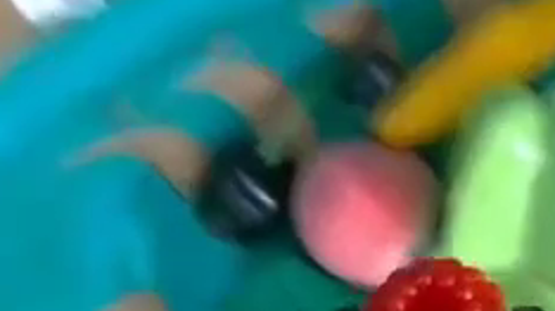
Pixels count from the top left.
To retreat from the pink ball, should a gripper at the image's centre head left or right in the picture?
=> Left.
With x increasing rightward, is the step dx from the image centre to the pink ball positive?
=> Yes.
